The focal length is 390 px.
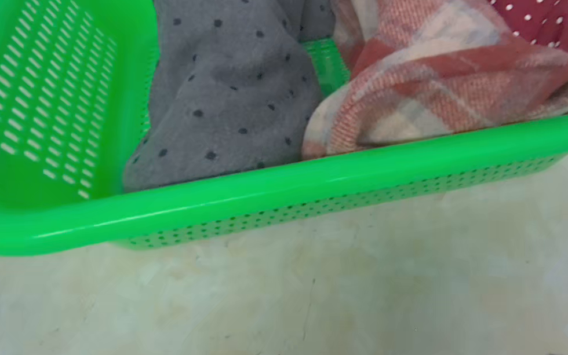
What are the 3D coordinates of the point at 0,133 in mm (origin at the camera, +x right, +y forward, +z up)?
(-130, 210, 21)

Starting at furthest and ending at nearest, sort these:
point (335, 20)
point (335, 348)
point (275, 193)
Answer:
point (335, 20) → point (335, 348) → point (275, 193)

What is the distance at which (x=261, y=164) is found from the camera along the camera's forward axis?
182mm

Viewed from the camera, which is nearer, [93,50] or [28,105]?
[28,105]

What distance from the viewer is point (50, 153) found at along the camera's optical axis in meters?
0.233

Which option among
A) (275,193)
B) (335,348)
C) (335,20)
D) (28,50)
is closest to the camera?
(275,193)

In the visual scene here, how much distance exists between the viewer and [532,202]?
8.84 inches

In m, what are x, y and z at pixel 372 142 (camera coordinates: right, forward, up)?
(0.041, 0.171, 0.015)

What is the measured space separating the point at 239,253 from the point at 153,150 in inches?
3.32

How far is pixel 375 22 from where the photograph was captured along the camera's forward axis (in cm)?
20.3

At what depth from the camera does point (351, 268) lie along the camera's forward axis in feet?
0.742

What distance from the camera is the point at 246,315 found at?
22.4 cm

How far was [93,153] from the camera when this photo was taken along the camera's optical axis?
0.262 m

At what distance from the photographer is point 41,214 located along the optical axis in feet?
0.542

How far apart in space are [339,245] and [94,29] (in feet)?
0.736

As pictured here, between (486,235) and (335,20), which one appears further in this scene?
(335,20)

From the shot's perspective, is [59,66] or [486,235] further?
[59,66]

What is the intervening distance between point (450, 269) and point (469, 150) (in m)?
0.087

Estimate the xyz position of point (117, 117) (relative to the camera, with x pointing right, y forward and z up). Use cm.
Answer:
(-11.2, 29.5, 4.1)

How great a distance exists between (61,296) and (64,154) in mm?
73

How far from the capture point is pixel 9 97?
219 mm

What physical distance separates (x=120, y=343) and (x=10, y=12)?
176 mm

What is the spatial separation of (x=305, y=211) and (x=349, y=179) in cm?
7.3
